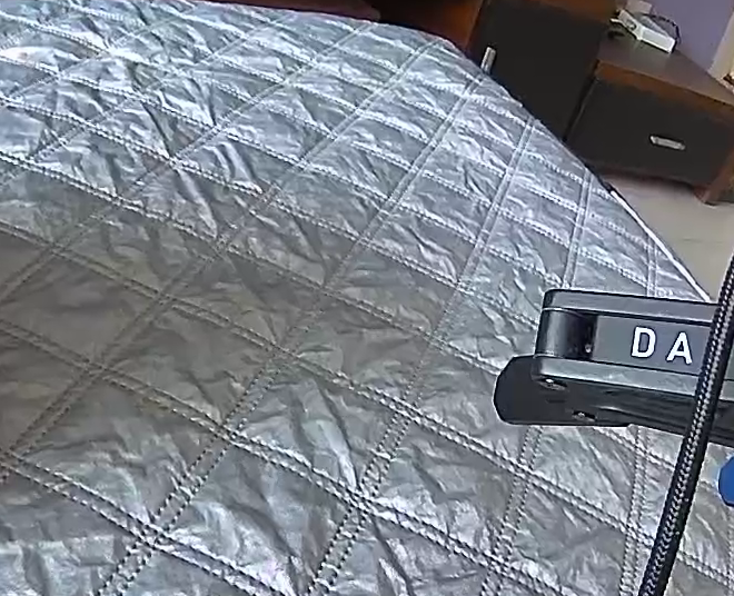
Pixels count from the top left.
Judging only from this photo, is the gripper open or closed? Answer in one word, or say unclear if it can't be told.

Unclear

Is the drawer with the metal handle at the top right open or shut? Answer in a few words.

It is shut.

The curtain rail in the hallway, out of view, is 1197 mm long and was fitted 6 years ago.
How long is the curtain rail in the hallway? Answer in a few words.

1197 mm

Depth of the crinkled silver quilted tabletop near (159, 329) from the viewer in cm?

28.7

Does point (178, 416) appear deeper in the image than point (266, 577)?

Yes.

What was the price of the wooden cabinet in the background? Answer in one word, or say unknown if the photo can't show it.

Unknown

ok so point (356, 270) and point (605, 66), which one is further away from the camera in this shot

point (605, 66)

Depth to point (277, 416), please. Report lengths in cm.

27.1

